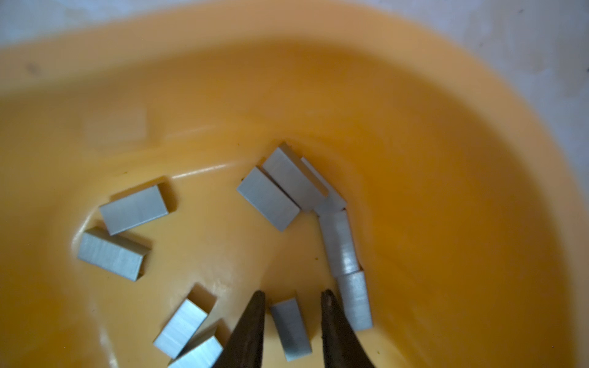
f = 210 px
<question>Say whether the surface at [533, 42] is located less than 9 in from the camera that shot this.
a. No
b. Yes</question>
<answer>b</answer>
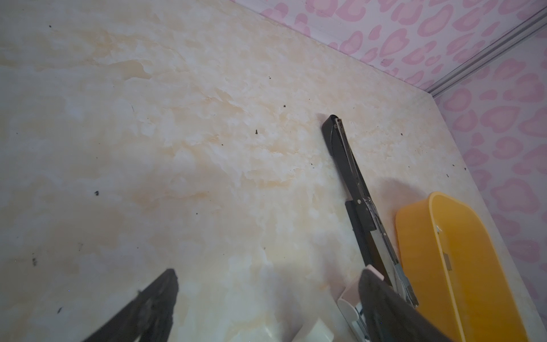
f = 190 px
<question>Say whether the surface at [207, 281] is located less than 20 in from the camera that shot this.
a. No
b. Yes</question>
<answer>b</answer>
